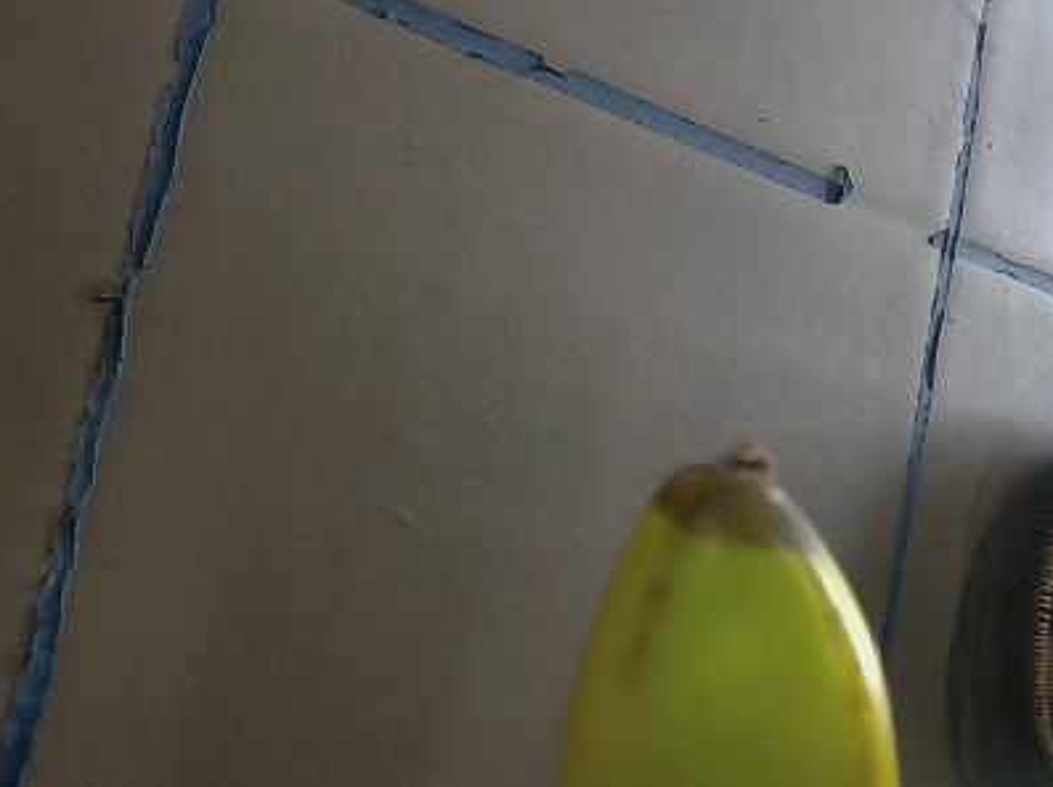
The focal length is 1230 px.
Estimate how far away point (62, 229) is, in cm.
33.8
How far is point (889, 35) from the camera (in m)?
0.581
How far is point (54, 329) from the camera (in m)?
0.338
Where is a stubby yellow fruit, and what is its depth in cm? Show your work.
Pixel: (730, 722)
Endpoints: (582, 667), (879, 667)
Size in the image = 879 - 582 = 297 px
True size ~ 3.0 cm
Depth = focal length * true size / size in the image = 1230 * 3.0 / 297 = 12.4 cm
